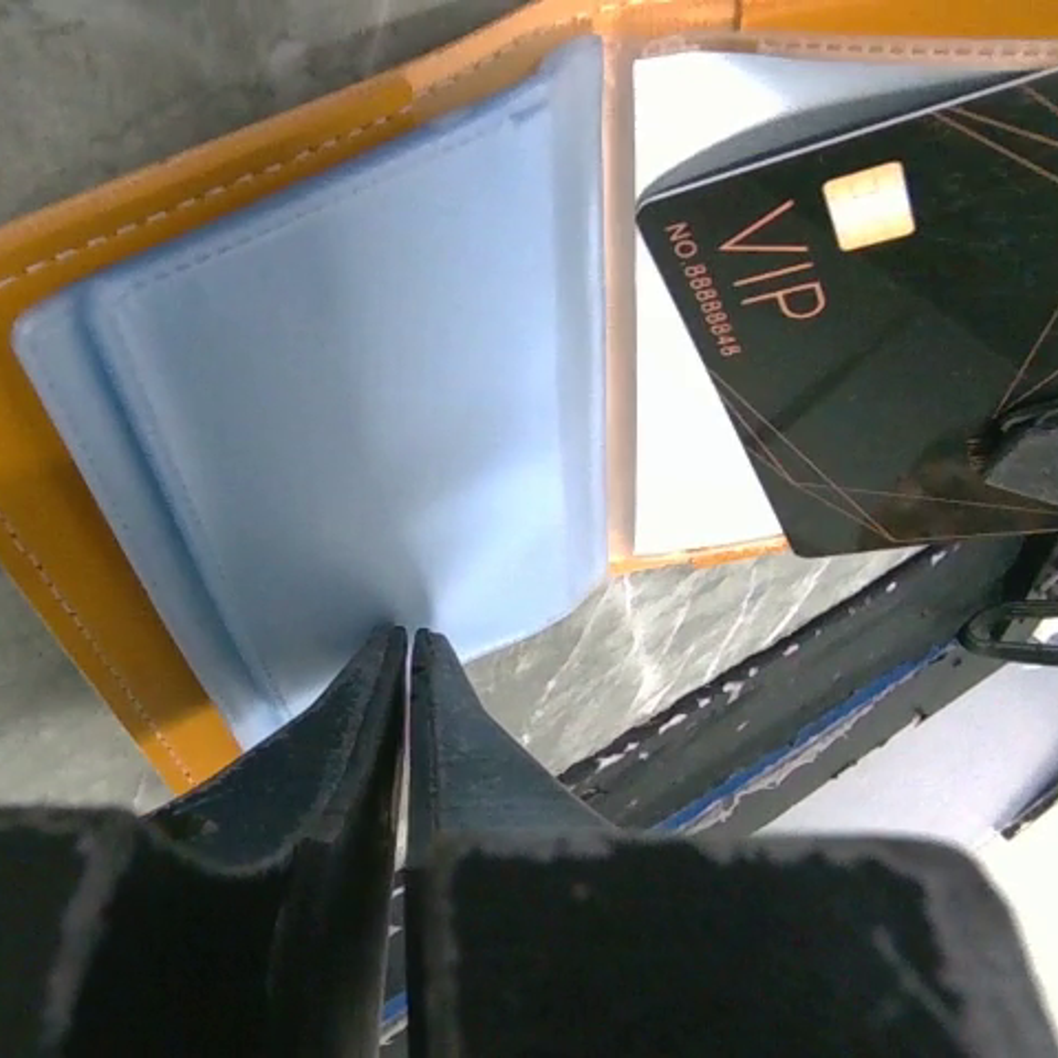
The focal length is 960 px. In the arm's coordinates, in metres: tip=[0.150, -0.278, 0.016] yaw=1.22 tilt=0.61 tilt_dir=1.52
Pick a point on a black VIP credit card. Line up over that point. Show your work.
Black VIP credit card: pixel (904, 258)
Going straight down, the gripper lands at: (378, 613)
Error right in the picture ≈ 0.059 m
Error up in the picture ≈ 0.061 m
Picture right, in the arm's axes = (cos(yaw), sin(yaw)) = (cos(1.22), sin(1.22)) = (0.344, 0.939)
Picture up, in the arm's axes = (-sin(yaw), cos(yaw)) = (-0.939, 0.344)
Move = error right × picture right + error up × picture up = 0.059 × (0.344, 0.939) + 0.061 × (-0.939, 0.344) = (-0.037, 0.076) m
Target = tip + move = (0.150, -0.278) + (-0.037, 0.076) = (0.113, -0.202) m
Length of the move = √((-0.037)² + 0.076²) = 0.085 m
Lined up to begin with (within 0.02 m)? 0.085 ≥ 0.02, so no
